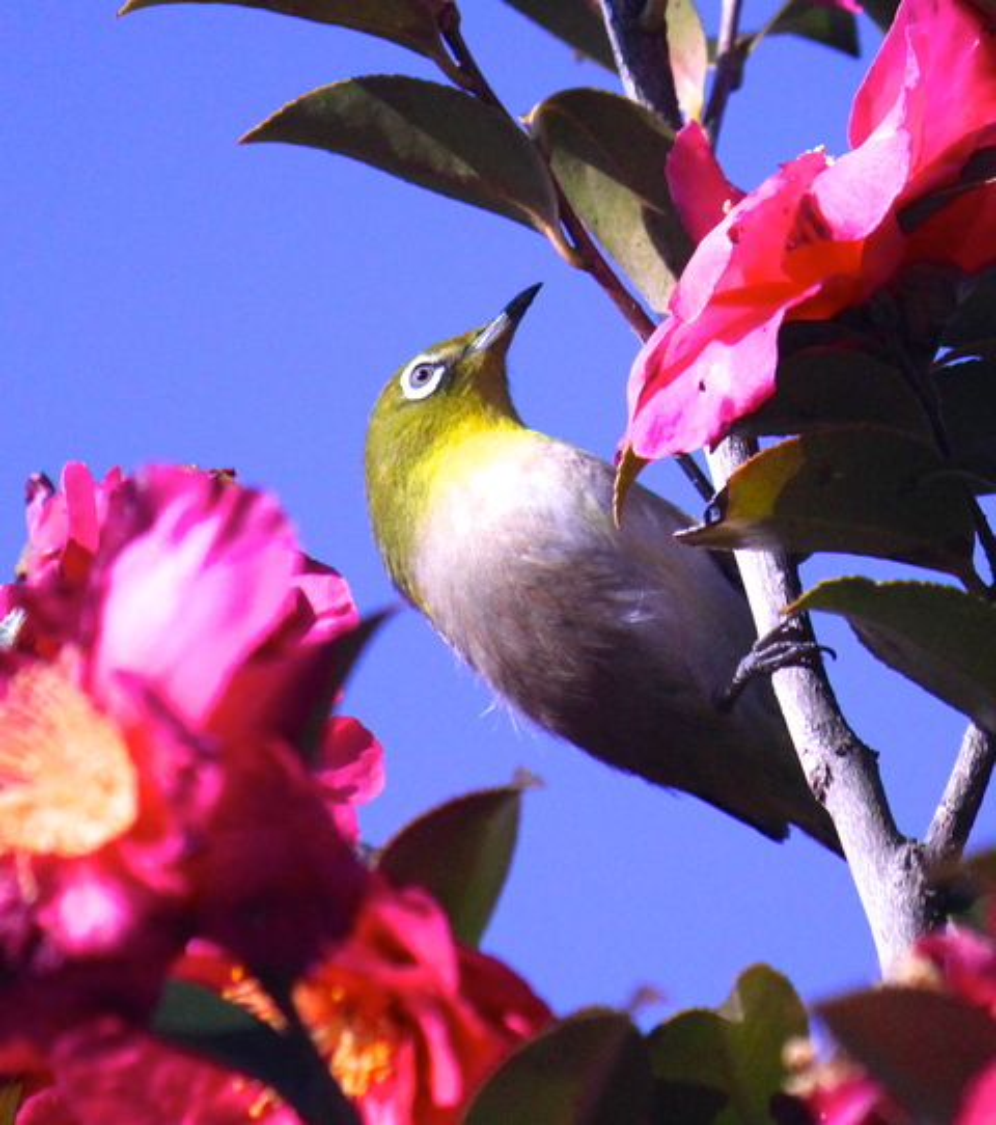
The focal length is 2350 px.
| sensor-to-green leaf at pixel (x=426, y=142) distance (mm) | 340 |
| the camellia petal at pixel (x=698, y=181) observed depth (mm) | 289 |
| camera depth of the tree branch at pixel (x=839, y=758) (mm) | 305 |
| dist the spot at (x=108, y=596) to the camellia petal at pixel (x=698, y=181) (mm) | 111 |
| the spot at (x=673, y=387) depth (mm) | 270 |
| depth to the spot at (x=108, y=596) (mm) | 210 |
